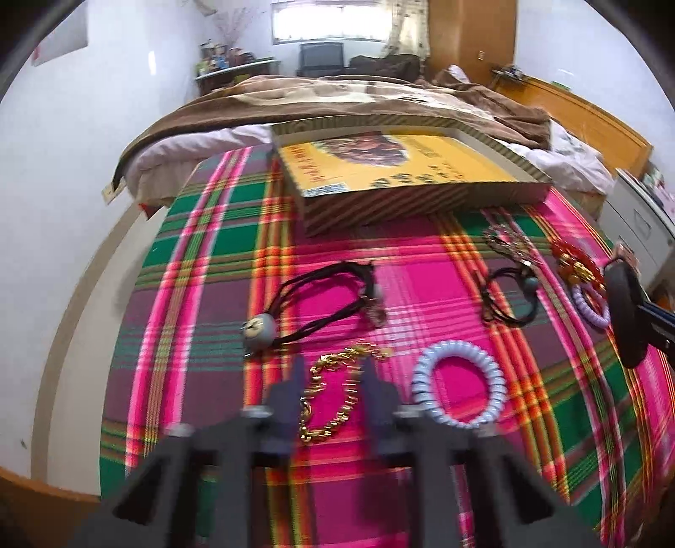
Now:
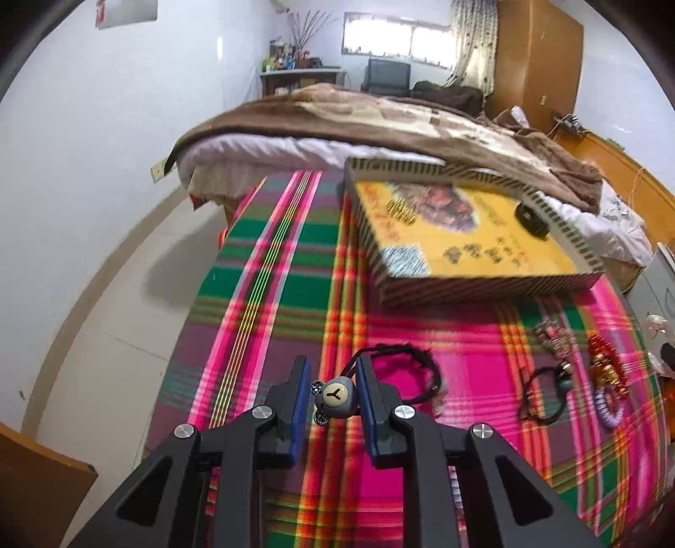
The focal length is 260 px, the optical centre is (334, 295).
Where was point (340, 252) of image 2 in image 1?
[267, 203]
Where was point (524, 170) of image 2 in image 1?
[465, 119]
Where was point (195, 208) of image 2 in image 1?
[148, 217]
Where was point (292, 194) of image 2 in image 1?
[223, 169]
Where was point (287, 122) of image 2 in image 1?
[222, 115]
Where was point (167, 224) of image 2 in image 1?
[126, 243]
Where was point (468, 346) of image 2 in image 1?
[407, 257]
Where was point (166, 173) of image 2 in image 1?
[116, 191]
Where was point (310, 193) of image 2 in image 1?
[240, 164]
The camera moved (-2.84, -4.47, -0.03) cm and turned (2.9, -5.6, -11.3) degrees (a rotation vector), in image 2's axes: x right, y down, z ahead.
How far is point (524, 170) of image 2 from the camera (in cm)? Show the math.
Match in image 1: (465, 119)
Lens distortion: too large to triangulate
Depth ~ 70.1 cm
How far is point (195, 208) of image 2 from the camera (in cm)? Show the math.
Match in image 1: (148, 217)
Lens distortion: too large to triangulate
Depth ~ 75.8 cm
